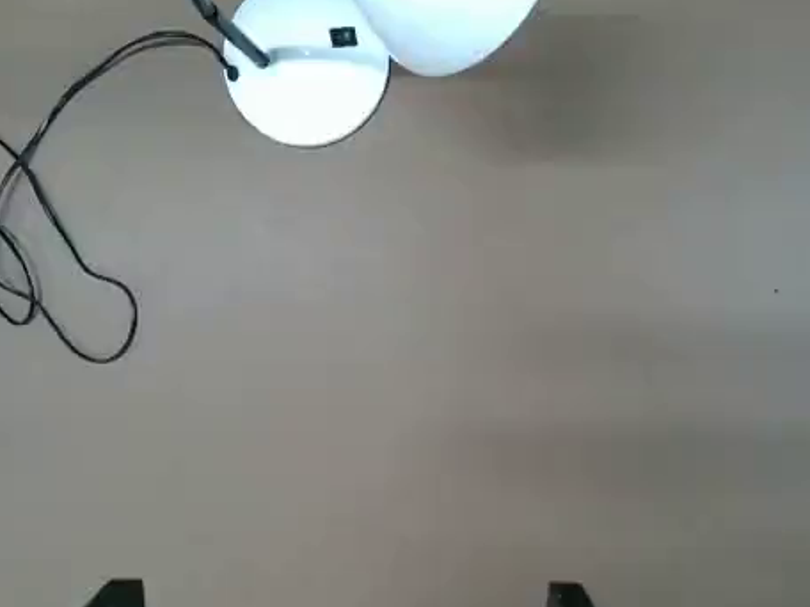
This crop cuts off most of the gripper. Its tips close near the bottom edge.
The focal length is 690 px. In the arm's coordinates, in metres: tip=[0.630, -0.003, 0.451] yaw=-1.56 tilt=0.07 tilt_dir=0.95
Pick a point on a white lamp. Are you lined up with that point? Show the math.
White lamp: pixel (421, 0)
Spot straight below the gripper: (415, 383)
Error right in the picture ≈ 0.012 m
Error up in the picture ≈ 0.199 m
Picture right, in the arm's axes = (cos(yaw), sin(yaw)) = (cos(-1.56), sin(-1.56)) = (0.011, -1.000)
Picture up, in the arm's axes = (-sin(yaw), cos(yaw)) = (1.000, 0.011)
Move = error right × picture right + error up × picture up = 0.012 × (0.011, -1.000) + 0.199 × (1.000, 0.011) = (0.199, -0.010) m
Goal = tip + move = (0.630, -0.003) + (0.199, -0.010) = (0.829, -0.013) m
Distance to move = √(0.199² + (-0.010)²) = 0.199 m
Lined up (within 0.02 m)? 0.199 ≥ 0.02, so no
